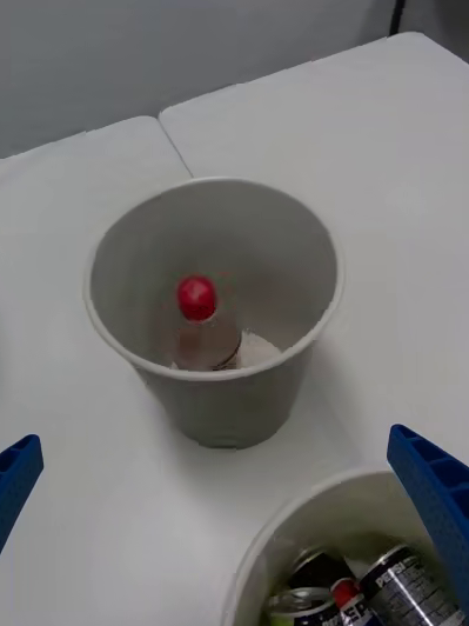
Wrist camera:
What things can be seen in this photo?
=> Two round bins, a clear bottle with a red cap, several drink cans, a white table surface and two blue gripper fingers are in view.
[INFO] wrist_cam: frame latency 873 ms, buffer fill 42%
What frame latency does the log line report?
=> 873 ms
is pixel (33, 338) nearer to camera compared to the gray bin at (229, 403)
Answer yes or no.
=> no
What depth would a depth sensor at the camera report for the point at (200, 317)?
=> 14.1 inches
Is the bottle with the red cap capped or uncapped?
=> The bottle is capped.
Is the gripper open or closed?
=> It is open.
